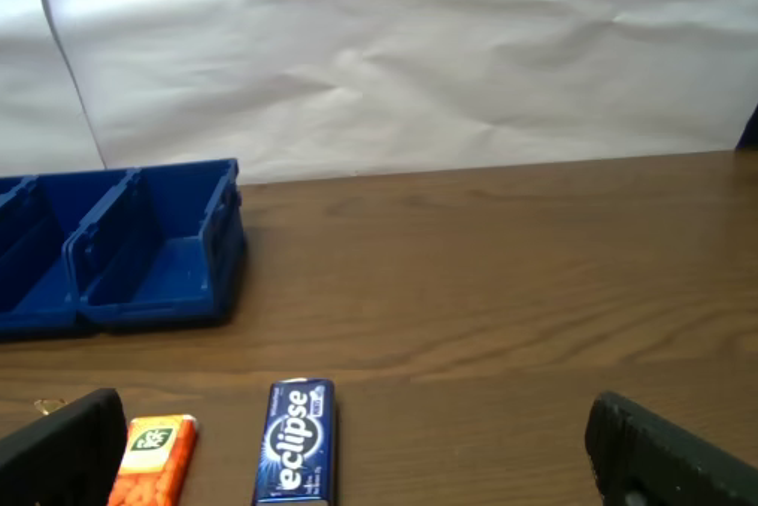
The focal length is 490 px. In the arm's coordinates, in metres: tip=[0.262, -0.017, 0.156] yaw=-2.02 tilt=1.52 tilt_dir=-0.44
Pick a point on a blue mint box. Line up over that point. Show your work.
Blue mint box: pixel (296, 439)
Spot straight below the gripper: below the picture
Offset right in the picture ≈ -0.046 m
Offset up in the picture ≈ 0.099 m
Picture right, in the arm's axes = (cos(yaw), sin(yaw)) = (cos(-2.02), sin(-2.02)) = (-0.434, -0.901)
Picture up, in the arm's axes = (-sin(yaw), cos(yaw)) = (0.901, -0.434)
Move = offset right · picture right + offset up · picture up = -0.046 · (-0.434, -0.901) + 0.099 · (0.901, -0.434) = (0.109, -0.002) m
Target = tip + move = (0.262, -0.017) + (0.109, -0.002) = (0.371, -0.019) m
Distance to move = √(0.109² + (-0.002)²) = 0.109 m
Lined up to begin with (within 0.02 m)? 0.109 ≥ 0.02, so no
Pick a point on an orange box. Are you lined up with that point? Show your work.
Orange box: pixel (154, 454)
Spot straight below the gripper: below the picture
Offset right in the picture ≈ -0.125 m
Offset up in the picture ≈ 0.096 m
Picture right, in the arm's axes = (cos(yaw), sin(yaw)) = (cos(-2.02), sin(-2.02)) = (-0.434, -0.901)
Picture up, in the arm's axes = (-sin(yaw), cos(yaw)) = (0.901, -0.434)
Move = offset right · picture right + offset up · picture up = -0.125 · (-0.434, -0.901) + 0.096 · (0.901, -0.434) = (0.141, 0.071) m
Target = tip + move = (0.262, -0.017) + (0.141, 0.071) = (0.403, 0.054) m
Distance to move = √(0.141² + 0.071²) = 0.158 m
Lined up (within 0.02 m)? 0.158 ≥ 0.02, so no
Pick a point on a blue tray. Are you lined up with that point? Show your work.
Blue tray: pixel (81, 253)
Spot straight below the gripper: below the picture
Offset right in the picture ≈ -0.213 m
Offset up in the picture ≈ 0.224 m
Picture right, in the arm's axes = (cos(yaw), sin(yaw)) = (cos(-2.02), sin(-2.02)) = (-0.434, -0.901)
Picture up, in the arm's axes = (-sin(yaw), cos(yaw)) = (0.901, -0.434)
Move = offset right · picture right + offset up · picture up = -0.213 · (-0.434, -0.901) + 0.224 · (0.901, -0.434) = (0.294, 0.095) m
Target = tip + move = (0.262, -0.017) + (0.294, 0.095) = (0.556, 0.078) m
Distance to move = √(0.294² + 0.095²) = 0.309 m
Lined up (within 0.02 m)? 0.309 ≥ 0.02, so no
